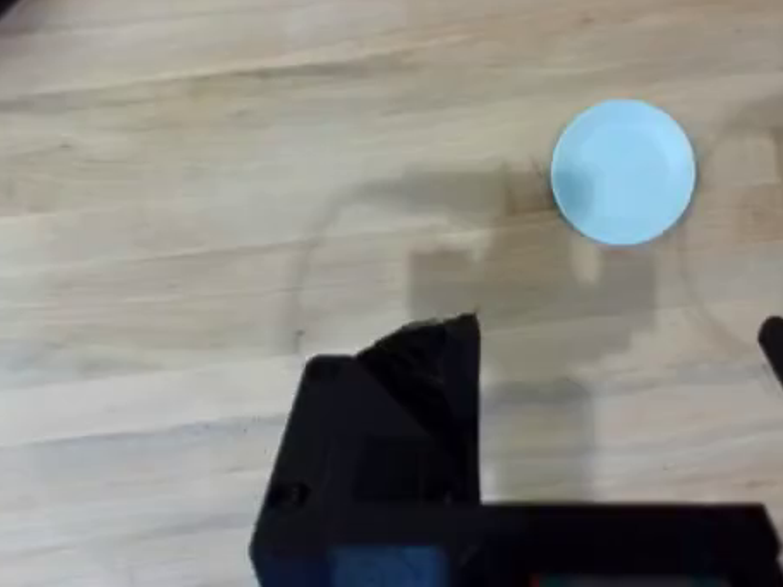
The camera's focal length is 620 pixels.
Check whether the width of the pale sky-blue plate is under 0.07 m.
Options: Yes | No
No
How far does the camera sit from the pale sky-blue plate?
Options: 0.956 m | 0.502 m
0.502 m
